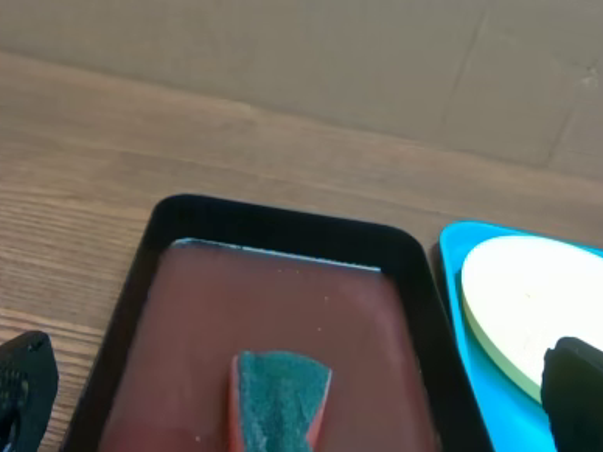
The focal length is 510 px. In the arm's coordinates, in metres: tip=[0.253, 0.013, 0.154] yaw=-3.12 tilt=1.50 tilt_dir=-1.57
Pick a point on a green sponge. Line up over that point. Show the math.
Green sponge: at (280, 398)
Going straight down, the gripper lands: below the image
Gap right in the image ~ 0.020 m
Gap up in the image ~ 0.096 m
Image right, in the arm's axes = (cos(yaw), sin(yaw)) = (cos(-3.12), sin(-3.12)) = (-1.000, -0.022)
Image up, in the arm's axes = (-sin(yaw), cos(yaw)) = (0.022, -1.000)
Move = gap right * image right + gap up * image up = 0.020 * (-1.000, -0.022) + 0.096 * (0.022, -1.000) = (-0.018, -0.096) m
Goal = tip + move = (0.253, 0.013) + (-0.018, -0.096) = (0.235, -0.083) m
Distance to move = sqrt((-0.018)**2 + (-0.096)**2) = 0.098 m
Lined up before moving (within 0.02 m)? 0.098 >= 0.02, so no
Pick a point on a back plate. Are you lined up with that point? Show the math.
Back plate: at (596, 312)
Going straight down, the gripper lands: below the image
Gap right in the image ~ 0.267 m
Gap up in the image ~ 0.220 m
Image right, in the arm's axes = (cos(yaw), sin(yaw)) = (cos(-3.12), sin(-3.12)) = (-1.000, -0.022)
Image up, in the arm's axes = (-sin(yaw), cos(yaw)) = (0.022, -1.000)
Move = gap right * image right + gap up * image up = 0.267 * (-1.000, -0.022) + 0.220 * (0.022, -1.000) = (-0.262, -0.226) m
Goal = tip + move = (0.253, 0.013) + (-0.262, -0.226) = (-0.009, -0.213) m
Distance to move = sqrt((-0.262)**2 + (-0.226)**2) = 0.346 m
Lined up (within 0.02 m)? 0.346 >= 0.02, so no
